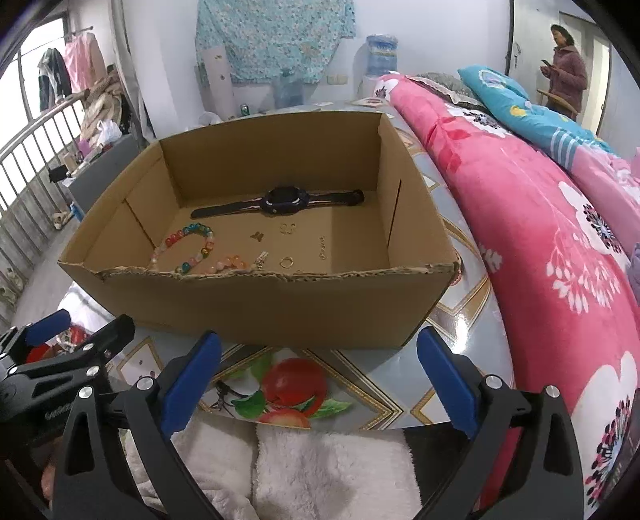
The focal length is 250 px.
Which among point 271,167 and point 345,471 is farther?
point 271,167

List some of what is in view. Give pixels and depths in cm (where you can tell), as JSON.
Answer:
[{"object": "pink flowered quilt", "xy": [551, 223]}, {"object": "dark watch", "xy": [282, 199], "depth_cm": 29.5}, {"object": "ring", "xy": [286, 262]}, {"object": "person", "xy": [565, 67]}]

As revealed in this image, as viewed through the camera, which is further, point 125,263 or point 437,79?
point 437,79

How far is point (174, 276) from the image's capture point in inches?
4.41

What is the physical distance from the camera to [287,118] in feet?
0.80

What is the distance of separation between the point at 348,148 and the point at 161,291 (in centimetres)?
24.8

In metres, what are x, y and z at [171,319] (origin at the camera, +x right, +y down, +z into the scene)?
(-0.118, 0.044, 0.170)

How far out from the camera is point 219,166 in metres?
0.29

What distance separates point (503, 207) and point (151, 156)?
0.48 metres

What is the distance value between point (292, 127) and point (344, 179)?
96 millimetres

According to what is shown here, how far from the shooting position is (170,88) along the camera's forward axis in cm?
120.3

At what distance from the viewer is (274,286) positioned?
0.372 feet

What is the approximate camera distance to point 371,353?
19.1cm

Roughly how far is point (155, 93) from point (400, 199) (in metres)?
2.02

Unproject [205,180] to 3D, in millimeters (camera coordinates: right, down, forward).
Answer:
(-160, -120, 310)

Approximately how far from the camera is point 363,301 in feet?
0.40

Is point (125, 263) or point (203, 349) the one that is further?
point (125, 263)

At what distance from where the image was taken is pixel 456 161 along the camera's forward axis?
1.197 feet
